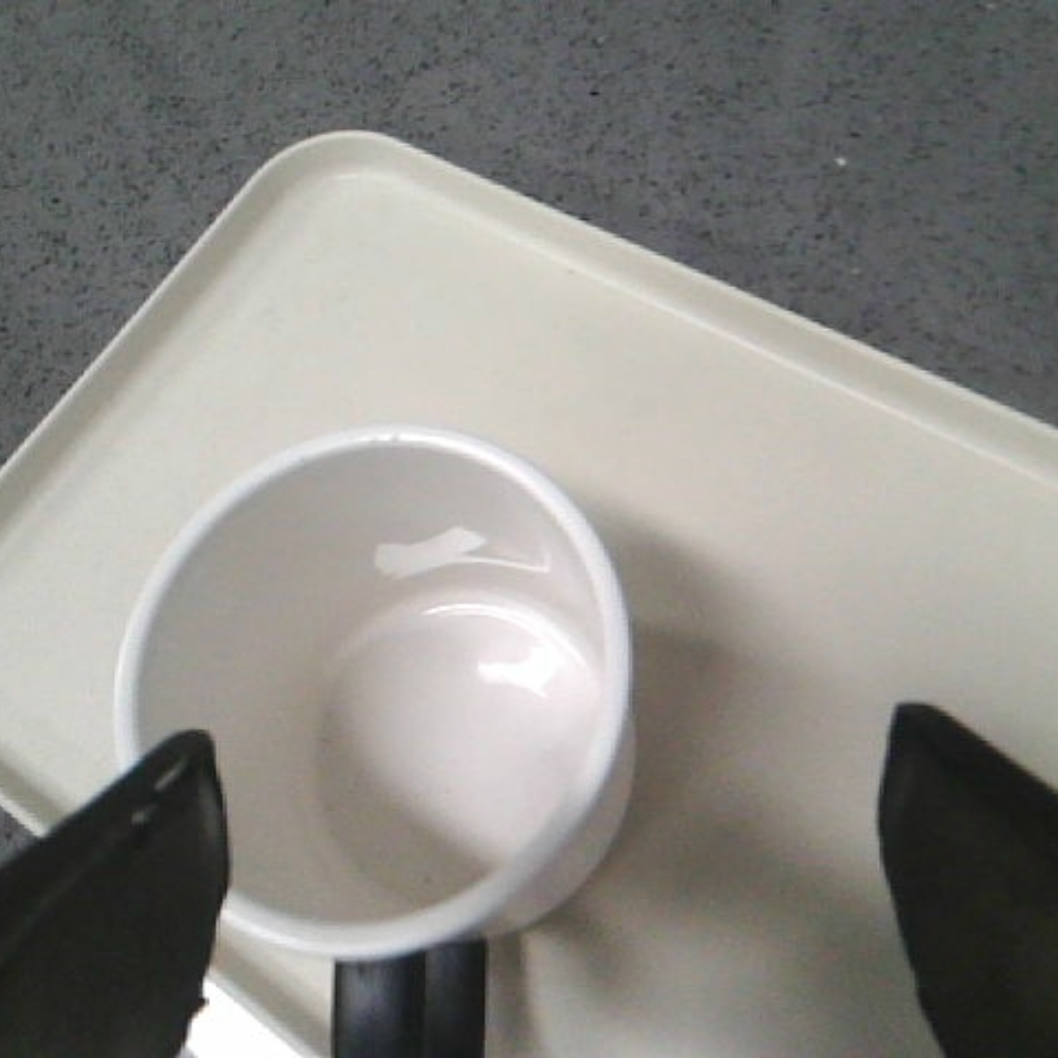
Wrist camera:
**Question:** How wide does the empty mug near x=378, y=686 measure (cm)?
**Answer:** 9.8 cm

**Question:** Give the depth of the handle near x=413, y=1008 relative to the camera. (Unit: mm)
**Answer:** 206 mm

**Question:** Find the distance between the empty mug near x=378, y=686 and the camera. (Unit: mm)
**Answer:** 281 mm

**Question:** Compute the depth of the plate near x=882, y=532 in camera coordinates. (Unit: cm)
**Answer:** 28.0 cm

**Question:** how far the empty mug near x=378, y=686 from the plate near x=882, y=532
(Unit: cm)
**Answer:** 13.6 cm

